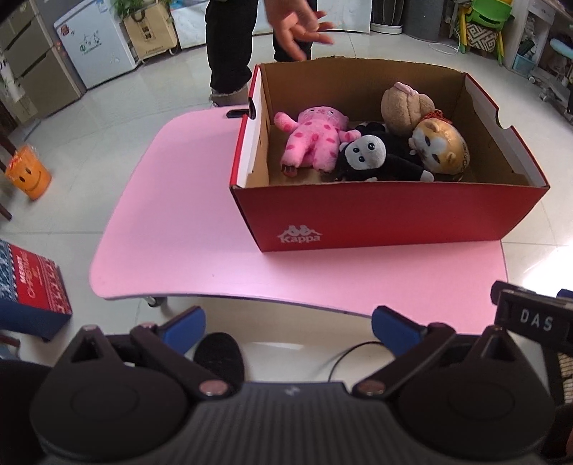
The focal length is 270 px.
Give me the range from the camera to the surface at (453, 316). -> 24.7 centimetres
Where in the image do you see any box, and how far from the camera (in centimeters)? -> (390, 222), 24.7 centimetres
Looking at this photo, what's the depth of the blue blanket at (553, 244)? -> I'd need a view that shows the blue blanket, and this one doesn't.
How far do you reckon the surface at (309, 105) is from the surface at (203, 274)? -> 28.5 centimetres
